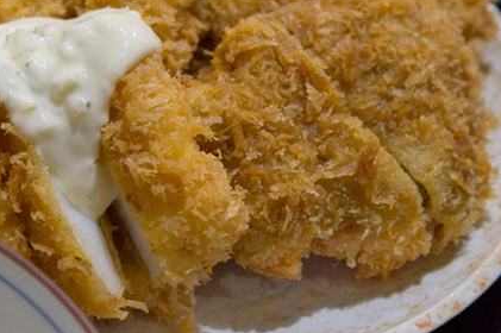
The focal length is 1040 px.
Operator: What's the distance between the tartar sauce at x=62, y=89 and the spot at pixel x=415, y=318? Measure in cm.
Robot: roughly 12.0 cm
Operator: The tartar sauce is how far from the camera? Measure in cm.
Robot: roughly 28.7 cm
Operator: distance camera the fried fish fillet at x=407, y=87
Measure in cm.
Robot: roughly 31.4 cm
Operator: Given 49 cm, is the spot at pixel x=445, y=31 nearer the camera than that? (Y/N)
Robot: Y
